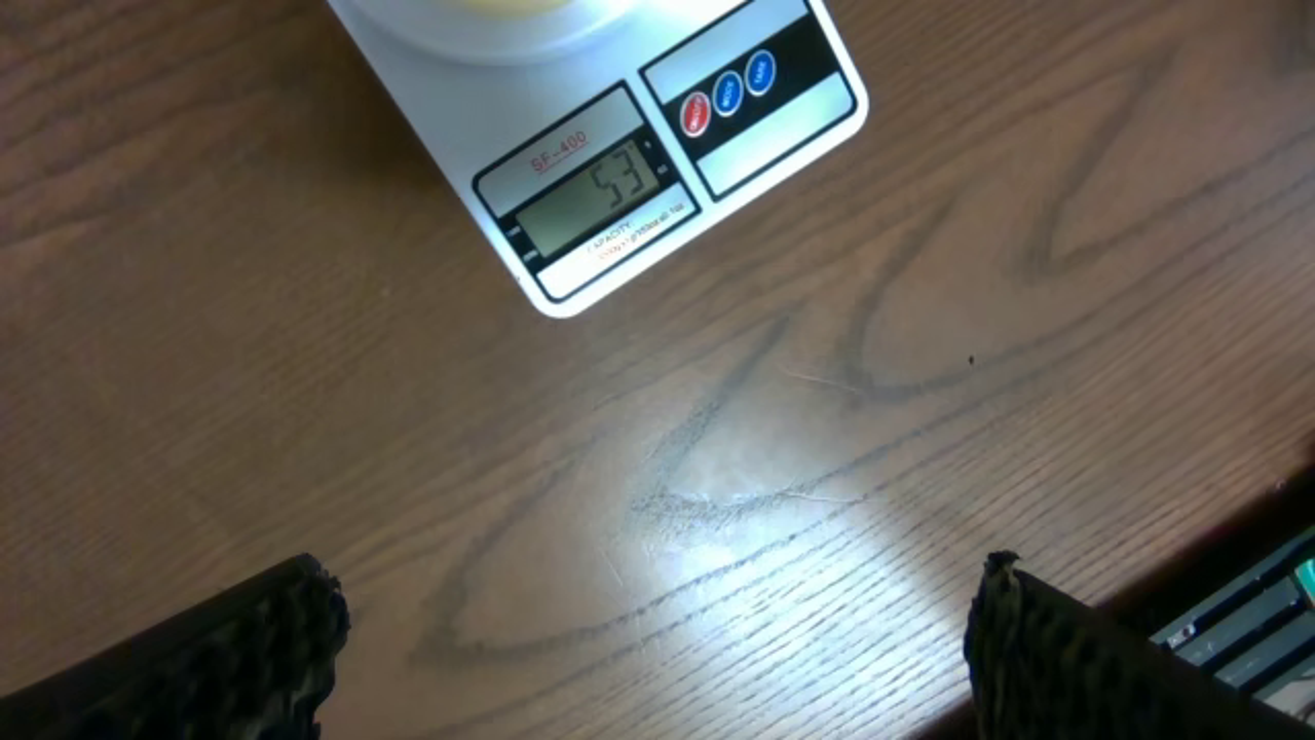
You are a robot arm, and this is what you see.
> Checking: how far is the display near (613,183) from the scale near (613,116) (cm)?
~2.4 centimeters
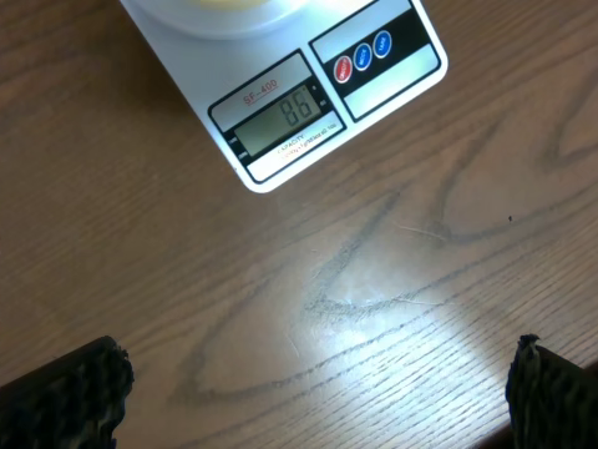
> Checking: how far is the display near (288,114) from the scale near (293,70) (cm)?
~2.6 centimeters
